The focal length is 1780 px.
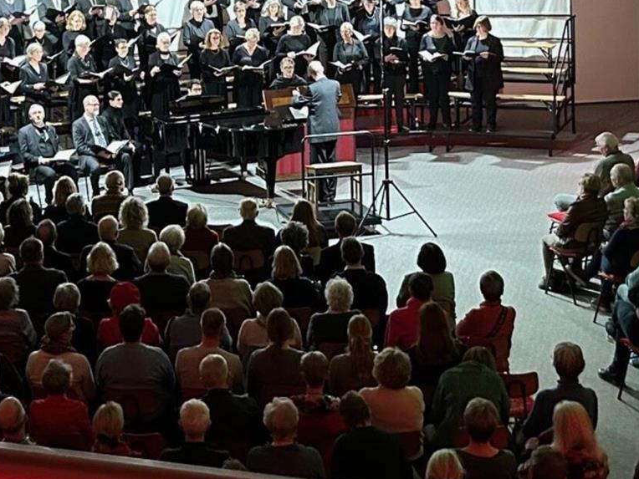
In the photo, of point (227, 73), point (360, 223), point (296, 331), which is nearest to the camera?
point (296, 331)

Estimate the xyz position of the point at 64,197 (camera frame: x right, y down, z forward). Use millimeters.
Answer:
(-1683, -277, 11809)

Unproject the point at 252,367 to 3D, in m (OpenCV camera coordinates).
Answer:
(-0.30, 0.58, 8.09)

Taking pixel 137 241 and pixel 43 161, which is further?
pixel 43 161

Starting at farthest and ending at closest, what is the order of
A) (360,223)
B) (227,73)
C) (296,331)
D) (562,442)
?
(227,73)
(360,223)
(296,331)
(562,442)

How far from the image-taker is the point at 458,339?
8858 millimetres

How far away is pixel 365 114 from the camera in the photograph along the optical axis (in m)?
20.1

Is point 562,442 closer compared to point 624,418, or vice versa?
point 562,442

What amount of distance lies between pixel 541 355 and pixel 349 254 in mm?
2486

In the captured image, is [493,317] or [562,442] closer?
[562,442]

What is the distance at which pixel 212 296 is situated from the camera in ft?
31.6

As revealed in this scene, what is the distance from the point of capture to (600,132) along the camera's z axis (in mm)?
21551

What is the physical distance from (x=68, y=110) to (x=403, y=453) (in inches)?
458

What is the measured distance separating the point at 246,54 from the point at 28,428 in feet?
37.1

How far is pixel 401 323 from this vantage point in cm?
934

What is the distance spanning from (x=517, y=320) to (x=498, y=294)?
3.50 m

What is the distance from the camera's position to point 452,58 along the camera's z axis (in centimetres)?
2006

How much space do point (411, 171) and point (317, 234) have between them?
770 centimetres

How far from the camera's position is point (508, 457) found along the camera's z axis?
22.2 feet

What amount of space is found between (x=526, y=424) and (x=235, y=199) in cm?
997

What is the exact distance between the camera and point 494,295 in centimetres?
950

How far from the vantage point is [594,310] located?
1306 cm

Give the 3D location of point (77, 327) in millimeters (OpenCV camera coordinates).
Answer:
(-1264, 457, 9362)
